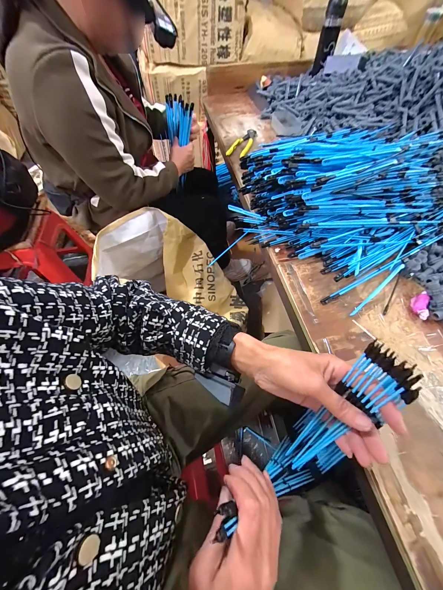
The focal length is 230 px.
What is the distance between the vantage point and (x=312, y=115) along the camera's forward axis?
0.749 metres

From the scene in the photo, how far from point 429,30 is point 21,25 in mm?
1395

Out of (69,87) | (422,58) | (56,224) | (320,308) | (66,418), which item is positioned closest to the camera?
(66,418)

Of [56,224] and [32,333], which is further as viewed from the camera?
[56,224]

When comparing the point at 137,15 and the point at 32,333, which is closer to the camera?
the point at 32,333

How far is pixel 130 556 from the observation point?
0.186 m

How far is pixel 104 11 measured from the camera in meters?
0.506

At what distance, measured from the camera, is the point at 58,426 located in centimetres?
18.5

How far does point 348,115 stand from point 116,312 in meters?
0.891

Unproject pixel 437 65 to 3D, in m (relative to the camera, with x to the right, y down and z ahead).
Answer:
(0.577, -0.612, 0.613)

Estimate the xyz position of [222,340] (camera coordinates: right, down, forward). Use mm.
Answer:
(2, 56, 285)

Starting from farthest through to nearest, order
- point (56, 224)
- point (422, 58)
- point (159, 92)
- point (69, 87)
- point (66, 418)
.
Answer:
1. point (159, 92)
2. point (56, 224)
3. point (422, 58)
4. point (69, 87)
5. point (66, 418)

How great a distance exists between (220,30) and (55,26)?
6.442 ft

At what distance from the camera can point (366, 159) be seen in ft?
1.336

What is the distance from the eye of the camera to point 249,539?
0.193 metres

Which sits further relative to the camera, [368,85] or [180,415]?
[368,85]

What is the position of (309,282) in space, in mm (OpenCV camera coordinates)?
(166, -23, 432)

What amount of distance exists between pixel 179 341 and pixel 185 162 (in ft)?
2.162

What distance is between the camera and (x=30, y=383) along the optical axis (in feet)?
0.631

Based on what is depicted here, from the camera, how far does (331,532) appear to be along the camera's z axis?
0.314m

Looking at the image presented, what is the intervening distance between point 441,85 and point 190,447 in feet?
3.536

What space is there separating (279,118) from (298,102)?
0.103m

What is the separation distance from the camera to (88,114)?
0.481 m
